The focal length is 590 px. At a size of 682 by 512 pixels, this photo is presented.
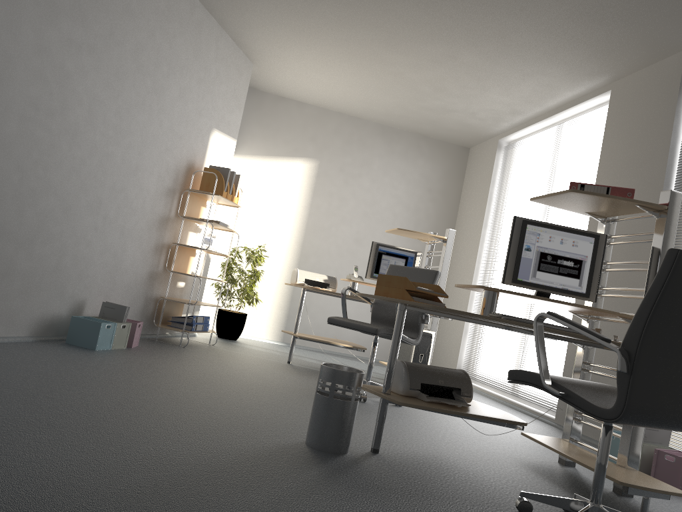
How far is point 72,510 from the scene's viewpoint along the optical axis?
60.6 inches

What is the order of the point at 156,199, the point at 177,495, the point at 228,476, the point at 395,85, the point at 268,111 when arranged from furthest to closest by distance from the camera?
the point at 268,111 > the point at 395,85 > the point at 156,199 > the point at 228,476 > the point at 177,495

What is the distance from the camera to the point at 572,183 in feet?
10.4

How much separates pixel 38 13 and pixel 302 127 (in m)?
4.04

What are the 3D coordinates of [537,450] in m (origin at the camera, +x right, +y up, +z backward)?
(1.22, -1.21, -3.69)

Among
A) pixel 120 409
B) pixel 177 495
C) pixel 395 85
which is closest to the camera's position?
pixel 177 495

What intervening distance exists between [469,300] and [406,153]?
210 cm

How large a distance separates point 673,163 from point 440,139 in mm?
3713

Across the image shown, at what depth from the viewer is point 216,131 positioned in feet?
19.3

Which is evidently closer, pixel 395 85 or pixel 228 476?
pixel 228 476

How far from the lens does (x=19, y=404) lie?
241 centimetres

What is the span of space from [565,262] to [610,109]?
2.57 metres

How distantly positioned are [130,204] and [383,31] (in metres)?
2.56

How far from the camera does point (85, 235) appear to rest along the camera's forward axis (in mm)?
4286

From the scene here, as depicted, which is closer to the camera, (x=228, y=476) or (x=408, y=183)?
(x=228, y=476)

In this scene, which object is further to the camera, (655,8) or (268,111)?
(268,111)

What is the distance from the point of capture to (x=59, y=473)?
1.77 meters

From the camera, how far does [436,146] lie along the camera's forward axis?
25.5 feet

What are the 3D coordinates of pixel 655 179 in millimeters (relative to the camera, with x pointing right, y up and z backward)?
(2336, 572, -4393)

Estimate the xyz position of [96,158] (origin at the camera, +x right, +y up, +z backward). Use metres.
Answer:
(-1.76, 0.70, -4.26)

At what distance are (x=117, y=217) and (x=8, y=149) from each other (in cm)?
118

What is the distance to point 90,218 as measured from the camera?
430cm

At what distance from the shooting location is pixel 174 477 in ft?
6.35
